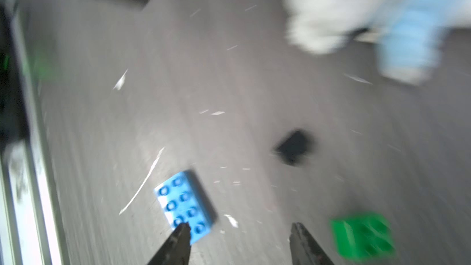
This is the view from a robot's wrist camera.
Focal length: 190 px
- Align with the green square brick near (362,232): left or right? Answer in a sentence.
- To line up with the green square brick near (362,232), the gripper must shift right.
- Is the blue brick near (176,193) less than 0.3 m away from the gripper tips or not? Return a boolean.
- True
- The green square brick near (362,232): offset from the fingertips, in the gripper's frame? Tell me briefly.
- Go 0.113 m right, 0.085 m down and 0.061 m forward.
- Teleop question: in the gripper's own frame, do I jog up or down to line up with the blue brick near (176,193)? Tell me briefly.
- Move the gripper down.
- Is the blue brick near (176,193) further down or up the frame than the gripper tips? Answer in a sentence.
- The blue brick near (176,193) is further up in the frame.
